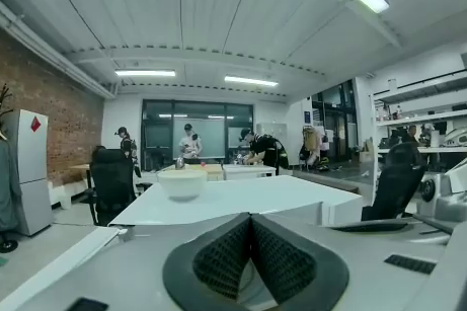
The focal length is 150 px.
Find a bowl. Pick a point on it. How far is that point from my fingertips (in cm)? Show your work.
Where the fingertips would meet: at (259, 210), depth ≈ 11.0 cm
Bowl: at (182, 179), depth ≈ 27.0 cm
Ahead = object depth - fingertip depth = 27.0 - 11.0 = 16.0 cm
Right of the fingertips ≈ -13.2 cm
Down from the fingertips ≈ 2.2 cm
Total distance = √(ahead² + right² + down²) = √(16.0² + (-13.2)² + 2.2²) = 20.9 cm
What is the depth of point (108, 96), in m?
3.191
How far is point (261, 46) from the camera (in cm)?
247.2
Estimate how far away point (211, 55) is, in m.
2.583
